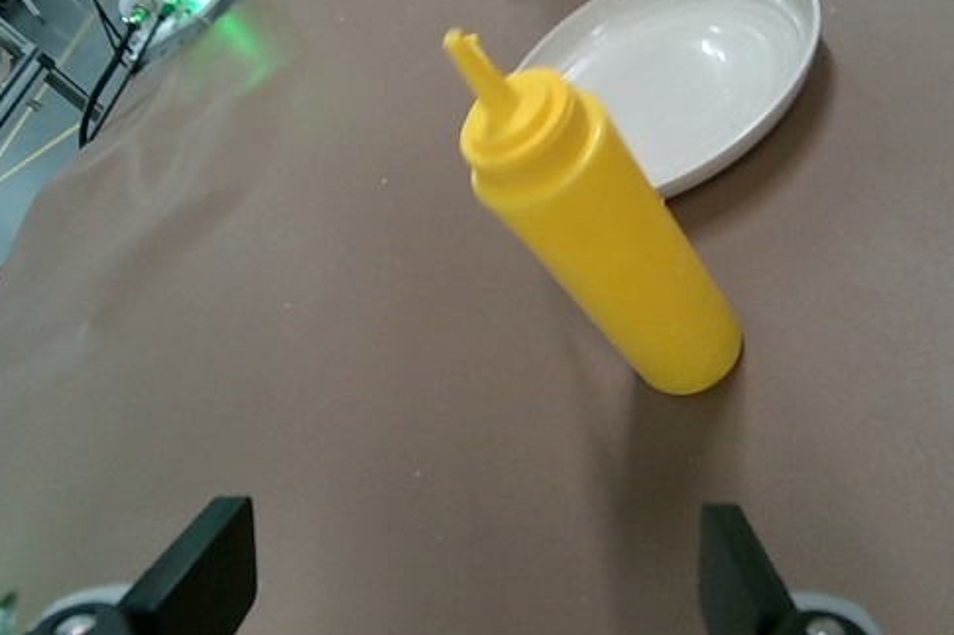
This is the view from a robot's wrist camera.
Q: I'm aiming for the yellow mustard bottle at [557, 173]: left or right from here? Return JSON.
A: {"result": "right"}
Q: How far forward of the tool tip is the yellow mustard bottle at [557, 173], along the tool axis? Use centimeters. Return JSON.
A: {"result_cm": 6.1}
